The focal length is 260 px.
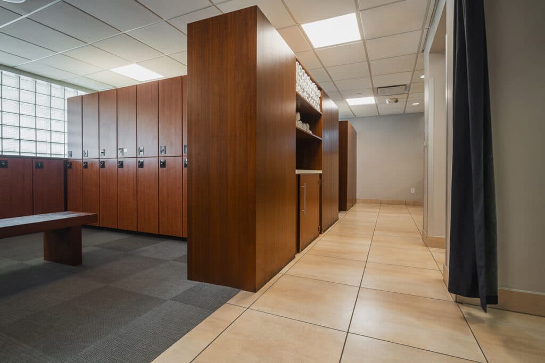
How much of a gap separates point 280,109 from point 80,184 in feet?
14.0

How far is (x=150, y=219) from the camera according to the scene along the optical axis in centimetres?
399

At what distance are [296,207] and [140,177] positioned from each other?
2582mm

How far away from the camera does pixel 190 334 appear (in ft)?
4.98

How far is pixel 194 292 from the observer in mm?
2107

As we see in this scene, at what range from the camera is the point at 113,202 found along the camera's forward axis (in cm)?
432

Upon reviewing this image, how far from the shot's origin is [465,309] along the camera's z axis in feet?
5.91

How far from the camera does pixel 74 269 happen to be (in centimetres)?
263

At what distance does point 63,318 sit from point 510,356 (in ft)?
8.49

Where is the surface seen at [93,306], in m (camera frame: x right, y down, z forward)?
(-1.27, 0.89, 1.86)

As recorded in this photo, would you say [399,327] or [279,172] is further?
[279,172]

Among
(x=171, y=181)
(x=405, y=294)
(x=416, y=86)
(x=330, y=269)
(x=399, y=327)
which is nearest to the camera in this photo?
(x=399, y=327)

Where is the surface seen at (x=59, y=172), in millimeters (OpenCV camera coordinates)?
(-3906, -156, 4789)

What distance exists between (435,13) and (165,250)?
445 centimetres

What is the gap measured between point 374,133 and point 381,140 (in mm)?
332

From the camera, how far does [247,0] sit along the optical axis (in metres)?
3.13

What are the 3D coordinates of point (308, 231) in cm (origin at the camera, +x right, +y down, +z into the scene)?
(46, 65, 336)

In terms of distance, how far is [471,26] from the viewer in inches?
66.9

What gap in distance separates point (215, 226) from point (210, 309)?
0.60 m

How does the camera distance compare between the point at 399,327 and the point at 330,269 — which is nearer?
the point at 399,327

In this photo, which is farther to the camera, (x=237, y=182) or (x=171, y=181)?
(x=171, y=181)

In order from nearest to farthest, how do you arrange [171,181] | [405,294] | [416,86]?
[405,294]
[171,181]
[416,86]

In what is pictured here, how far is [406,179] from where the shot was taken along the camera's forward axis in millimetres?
8484
